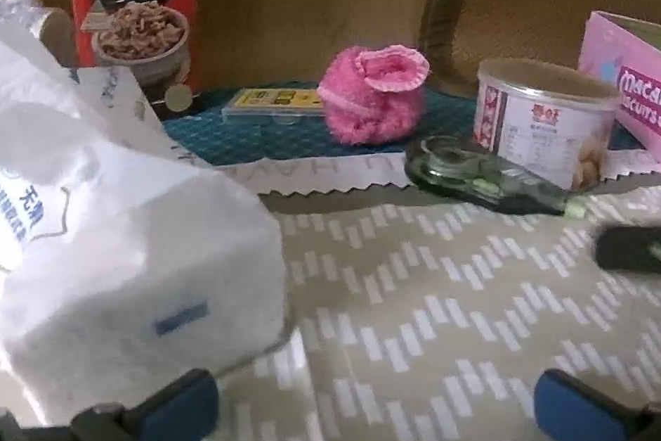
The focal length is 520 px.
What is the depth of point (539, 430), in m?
0.148
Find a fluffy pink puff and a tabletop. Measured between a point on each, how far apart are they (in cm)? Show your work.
Fluffy pink puff: at (375, 103), depth ~ 28.1 cm
Tabletop: at (440, 276), depth ~ 20.6 cm
Offset in the image plane ~ 9.6 cm
Depth offset = 28.1 - 20.6 = 7.5 cm
Total distance = sqrt(offset in the image plane**2 + depth offset**2) = sqrt(9.6**2 + 7.5**2) = 12.2 cm
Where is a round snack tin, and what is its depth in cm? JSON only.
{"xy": [544, 122], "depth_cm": 25.5}
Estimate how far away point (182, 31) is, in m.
0.316
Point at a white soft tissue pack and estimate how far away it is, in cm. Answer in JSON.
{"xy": [118, 250], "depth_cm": 11.7}
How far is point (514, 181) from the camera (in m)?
0.255
